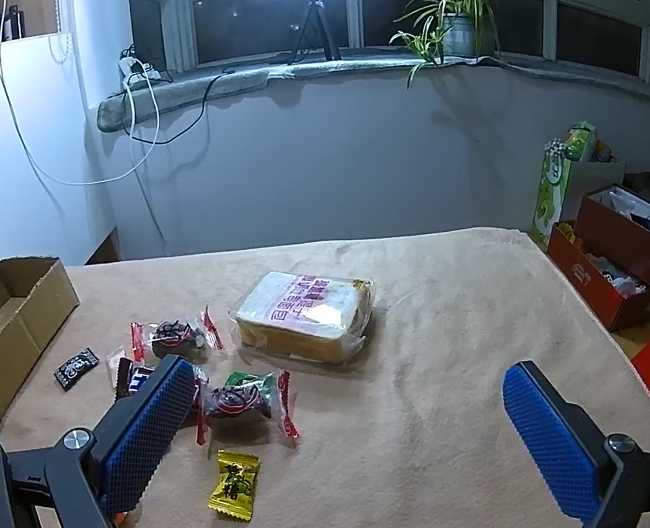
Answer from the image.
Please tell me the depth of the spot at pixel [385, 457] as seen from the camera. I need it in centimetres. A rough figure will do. 23 centimeters.
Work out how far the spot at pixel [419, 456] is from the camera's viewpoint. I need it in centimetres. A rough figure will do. 22 centimeters.
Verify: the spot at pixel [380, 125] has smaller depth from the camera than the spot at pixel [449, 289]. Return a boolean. False
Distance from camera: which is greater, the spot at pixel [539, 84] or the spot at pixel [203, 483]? The spot at pixel [539, 84].
